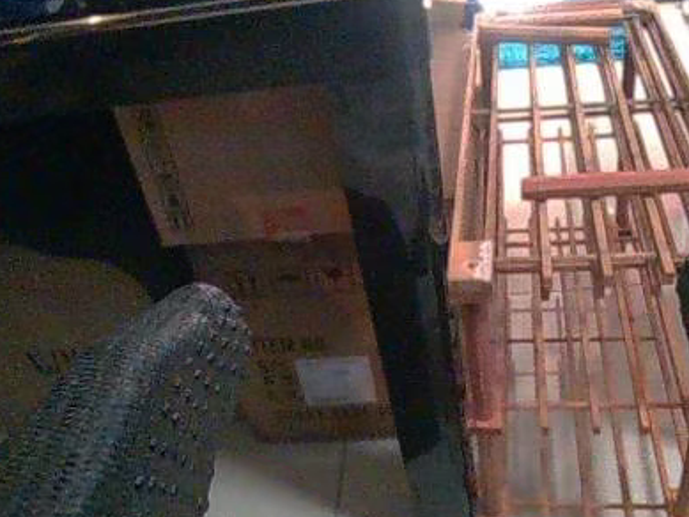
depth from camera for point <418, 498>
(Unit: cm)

76

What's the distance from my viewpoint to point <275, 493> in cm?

92

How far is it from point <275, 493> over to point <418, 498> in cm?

23

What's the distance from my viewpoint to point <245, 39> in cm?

44

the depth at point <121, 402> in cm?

7

